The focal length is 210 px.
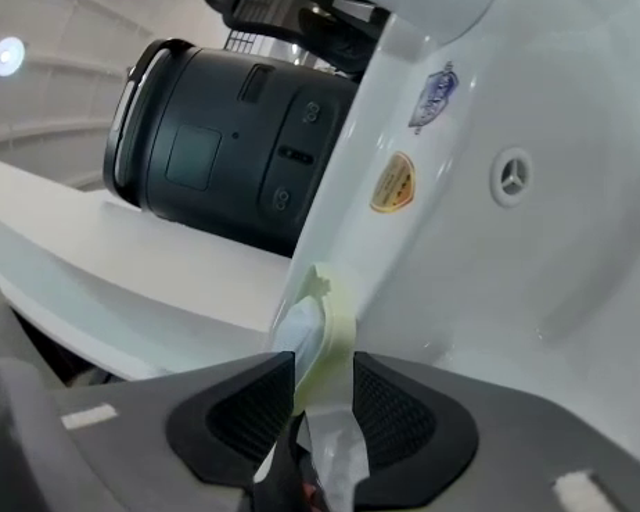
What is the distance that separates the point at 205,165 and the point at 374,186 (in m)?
0.479

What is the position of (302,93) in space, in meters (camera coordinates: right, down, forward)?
(-0.044, -0.396, 0.437)

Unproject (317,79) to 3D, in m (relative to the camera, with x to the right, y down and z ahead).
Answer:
(-0.007, -0.449, 0.442)

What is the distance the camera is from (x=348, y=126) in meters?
0.147

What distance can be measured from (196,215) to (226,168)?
0.146 m

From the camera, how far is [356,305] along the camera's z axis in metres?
0.113

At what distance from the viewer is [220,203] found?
487 mm

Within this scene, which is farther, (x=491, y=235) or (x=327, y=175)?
(x=327, y=175)

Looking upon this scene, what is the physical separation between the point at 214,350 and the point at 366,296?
1.029 feet

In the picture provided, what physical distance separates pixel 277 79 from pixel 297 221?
363 millimetres

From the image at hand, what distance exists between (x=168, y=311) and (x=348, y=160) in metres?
0.314

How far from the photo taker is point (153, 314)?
269 millimetres

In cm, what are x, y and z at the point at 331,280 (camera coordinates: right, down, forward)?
(0.7, 1.5, 12.4)

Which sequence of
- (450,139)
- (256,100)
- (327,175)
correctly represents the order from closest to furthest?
(450,139)
(327,175)
(256,100)

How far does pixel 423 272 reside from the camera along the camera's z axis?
3.74 inches

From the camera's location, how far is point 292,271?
8.30 inches

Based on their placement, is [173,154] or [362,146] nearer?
[362,146]

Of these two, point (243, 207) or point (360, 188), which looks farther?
point (243, 207)

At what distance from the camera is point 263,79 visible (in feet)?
1.366

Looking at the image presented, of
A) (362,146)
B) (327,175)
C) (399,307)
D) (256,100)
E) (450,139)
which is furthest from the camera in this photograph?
(256,100)

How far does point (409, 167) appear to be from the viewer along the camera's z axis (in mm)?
102

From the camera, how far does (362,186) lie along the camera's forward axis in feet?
0.484

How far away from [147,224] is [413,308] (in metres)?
0.532
